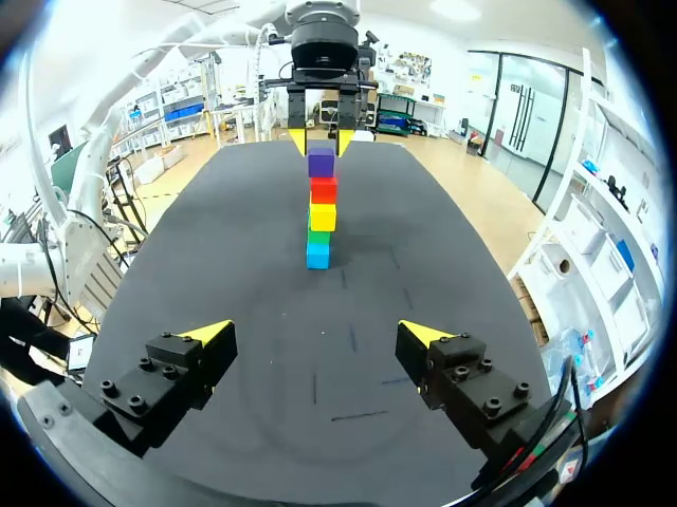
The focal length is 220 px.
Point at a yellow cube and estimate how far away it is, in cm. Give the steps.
Location: (323, 213)
Endpoints: (323, 204), (323, 231)
Size in pixels = 231 − 204 = 27 px
True size ≈ 3.4 cm
Depth = focal length × true size ÷ size in pixels = 220 × 3.4 ÷ 27 = 27.7 cm
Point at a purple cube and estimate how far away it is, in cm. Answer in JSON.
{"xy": [321, 157], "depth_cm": 24.5}
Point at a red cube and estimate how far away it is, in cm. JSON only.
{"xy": [323, 187], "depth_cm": 25.9}
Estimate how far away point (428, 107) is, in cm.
381.7
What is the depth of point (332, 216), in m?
0.267
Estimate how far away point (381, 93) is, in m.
3.529
